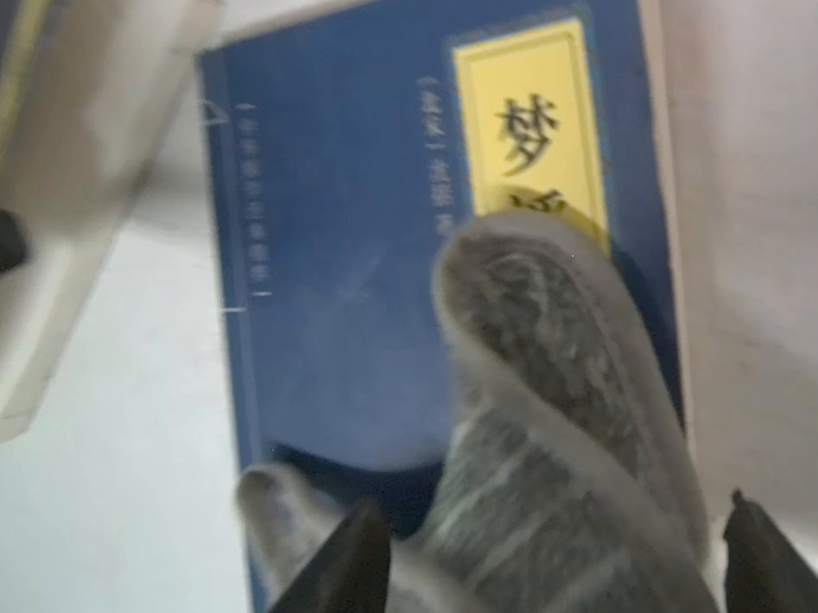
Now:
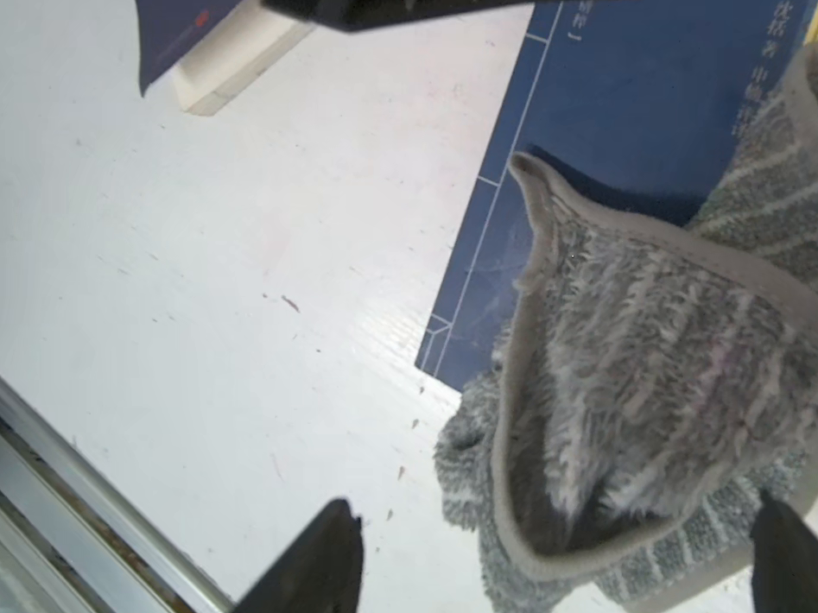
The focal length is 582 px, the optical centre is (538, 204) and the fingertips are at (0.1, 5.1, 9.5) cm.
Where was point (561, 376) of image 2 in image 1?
out of view
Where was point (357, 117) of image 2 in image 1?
[140, 405]
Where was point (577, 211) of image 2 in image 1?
[315, 534]
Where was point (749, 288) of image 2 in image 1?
out of view
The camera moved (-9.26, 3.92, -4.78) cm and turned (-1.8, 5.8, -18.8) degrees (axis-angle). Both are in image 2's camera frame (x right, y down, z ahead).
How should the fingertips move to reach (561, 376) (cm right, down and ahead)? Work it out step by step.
Match in image 1: out of view, so can't triangulate
Depth ≈ 14.9 cm
Right of the camera ≈ 0.6 cm
Down from the camera ≈ 4.1 cm
Offset = (right, down, depth) − fingertips = (0.6, 4.1, 14.9) − (0.1, 5.1, 9.5) = (0.5, -1.0, 5.4) cm
Is that point where the fingertips would close? no
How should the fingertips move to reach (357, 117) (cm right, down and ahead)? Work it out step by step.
Match in image 1: (140, 405)
Lens distortion: small
With the camera's turn undone = (140, 405) rotated by (1.8, -5.8, 18.8) degrees = (5, 242)
Disparity in x = 5 − 357 = -352 px
Pixels from centre = 5 − 538 = -533 px
Depth = (focal length × move right − pixels from centre × move ahead) ÷ disparity = (582 × (-9.26) − (-533) × (-4.78)) ÷ (-352) = (-5389.32 − 2547.74) ÷ (-352) = -7937.06 ÷ (-352) = 22.5 cm
Right of the camera ≈ -7.1 cm
Down from the camera ≈ -3.1 cm
Offset = (right, down, depth) − fingertips = (-7.1, -3.1, 22.5) − (0.1, 5.1, 9.5) = (-7.2, -8.2, 13.0) cm
Is that point where the fingertips would close? no
